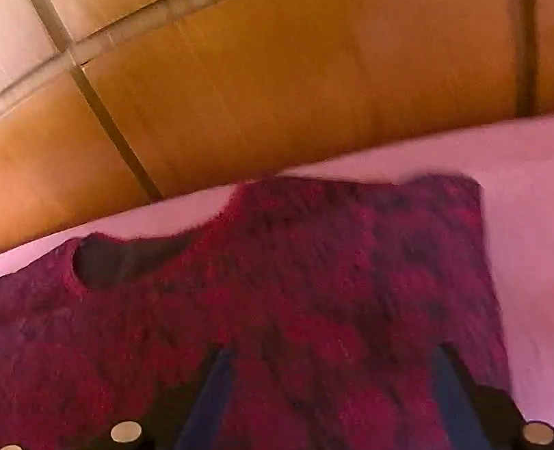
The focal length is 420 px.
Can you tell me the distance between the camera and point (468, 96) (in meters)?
0.32

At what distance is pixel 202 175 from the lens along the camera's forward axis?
414 mm

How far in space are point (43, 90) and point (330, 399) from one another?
387mm

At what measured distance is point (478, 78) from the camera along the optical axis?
30.7cm

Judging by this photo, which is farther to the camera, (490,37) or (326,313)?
(490,37)

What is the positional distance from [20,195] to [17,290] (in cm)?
17.8

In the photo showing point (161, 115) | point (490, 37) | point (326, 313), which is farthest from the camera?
point (161, 115)

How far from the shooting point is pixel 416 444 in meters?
0.14

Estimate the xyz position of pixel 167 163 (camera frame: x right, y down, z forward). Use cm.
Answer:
(-10.9, -6.1, 41.0)

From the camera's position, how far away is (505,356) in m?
0.16

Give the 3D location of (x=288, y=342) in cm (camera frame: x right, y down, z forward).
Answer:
(0.5, 5.5, 19.4)

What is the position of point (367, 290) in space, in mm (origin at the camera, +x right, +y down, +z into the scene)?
(43, 31, 198)

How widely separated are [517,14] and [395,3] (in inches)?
3.88

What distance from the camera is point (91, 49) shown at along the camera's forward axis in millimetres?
330

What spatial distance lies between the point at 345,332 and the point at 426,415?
54 mm

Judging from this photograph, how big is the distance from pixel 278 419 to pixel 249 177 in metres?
0.28

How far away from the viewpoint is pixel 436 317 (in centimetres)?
17.7

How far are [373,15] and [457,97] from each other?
0.10m

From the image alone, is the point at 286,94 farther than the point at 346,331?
Yes

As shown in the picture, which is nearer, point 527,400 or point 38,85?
point 527,400

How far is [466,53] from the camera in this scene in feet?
0.96

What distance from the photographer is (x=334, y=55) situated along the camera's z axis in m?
0.32

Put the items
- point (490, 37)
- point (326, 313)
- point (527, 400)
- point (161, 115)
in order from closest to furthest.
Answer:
point (527, 400)
point (326, 313)
point (490, 37)
point (161, 115)
